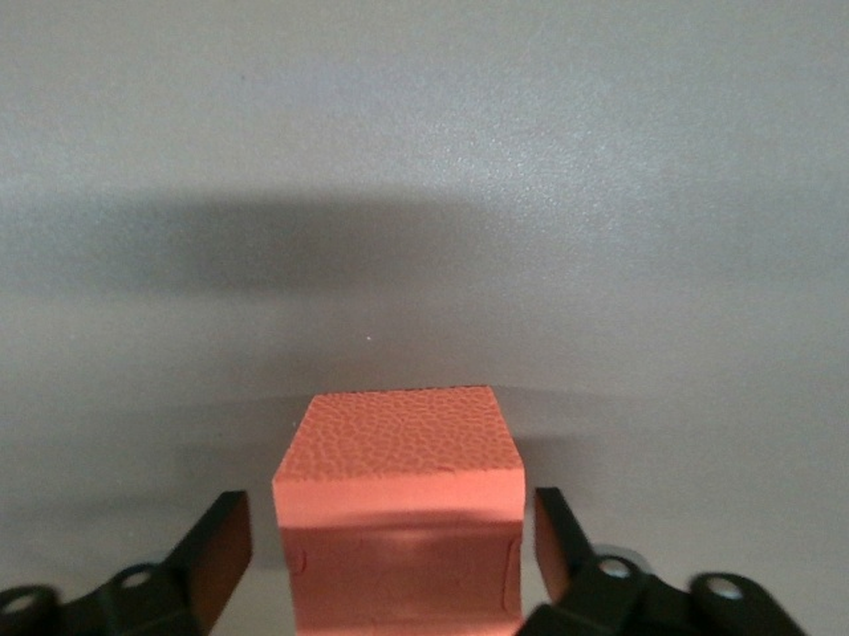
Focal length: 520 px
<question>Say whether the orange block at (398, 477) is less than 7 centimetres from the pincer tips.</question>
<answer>Yes</answer>
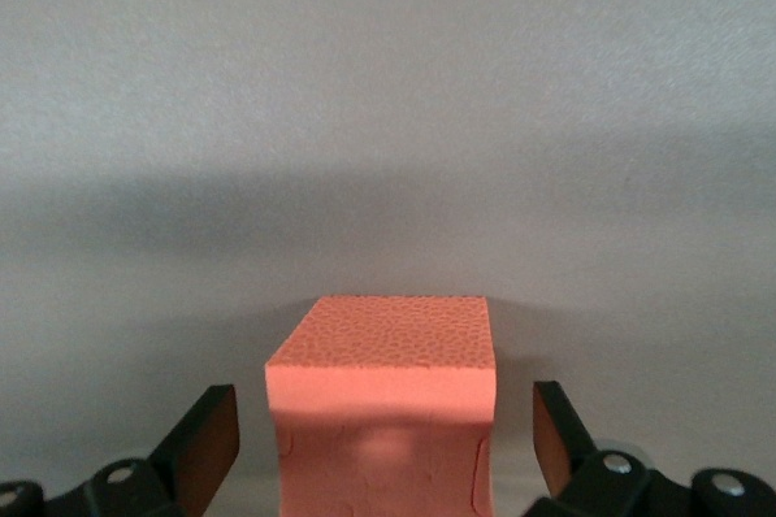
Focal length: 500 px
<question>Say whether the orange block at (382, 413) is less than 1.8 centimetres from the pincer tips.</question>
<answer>No</answer>
